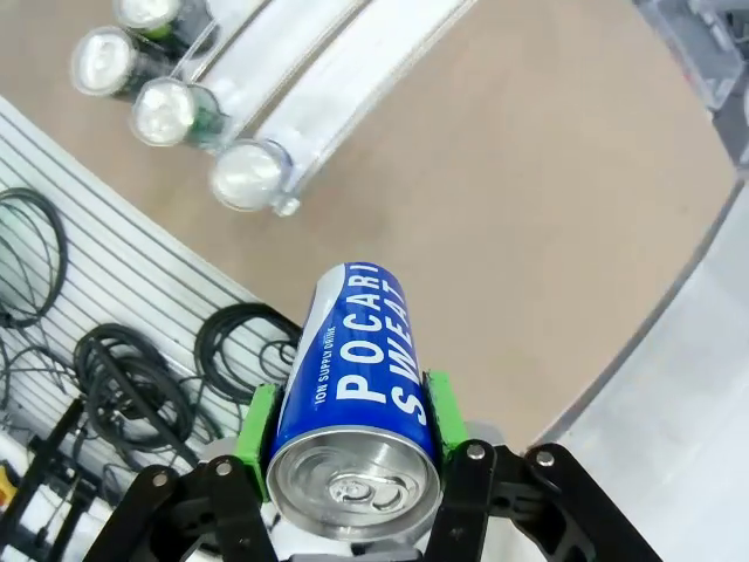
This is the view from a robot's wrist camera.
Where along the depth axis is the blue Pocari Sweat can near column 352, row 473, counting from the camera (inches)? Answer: 4.3
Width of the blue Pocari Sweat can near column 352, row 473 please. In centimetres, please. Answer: 4.4
